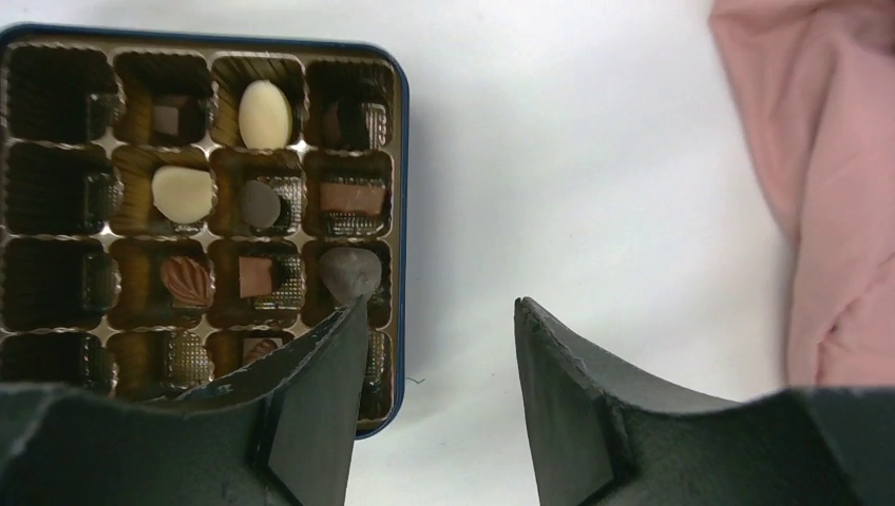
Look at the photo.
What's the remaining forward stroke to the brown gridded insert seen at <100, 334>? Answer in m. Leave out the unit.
0.017
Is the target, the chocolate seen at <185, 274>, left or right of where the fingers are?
left
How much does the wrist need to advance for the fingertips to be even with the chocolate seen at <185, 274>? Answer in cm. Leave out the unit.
5.8
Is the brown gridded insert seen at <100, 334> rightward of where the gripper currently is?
No
